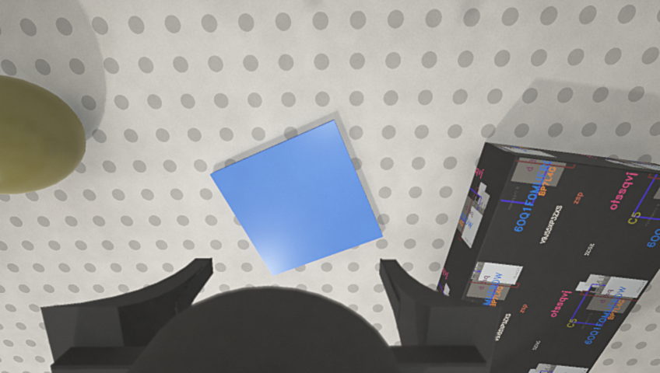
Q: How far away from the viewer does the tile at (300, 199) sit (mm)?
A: Its depth is about 200 mm.
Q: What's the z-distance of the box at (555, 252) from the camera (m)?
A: About 0.177 m.
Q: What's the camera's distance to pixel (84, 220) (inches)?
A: It's about 8.5 in away.
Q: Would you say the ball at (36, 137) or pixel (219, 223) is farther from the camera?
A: Pixel (219, 223), by depth.
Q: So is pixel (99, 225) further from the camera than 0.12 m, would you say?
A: Yep
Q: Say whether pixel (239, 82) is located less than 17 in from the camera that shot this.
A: Yep
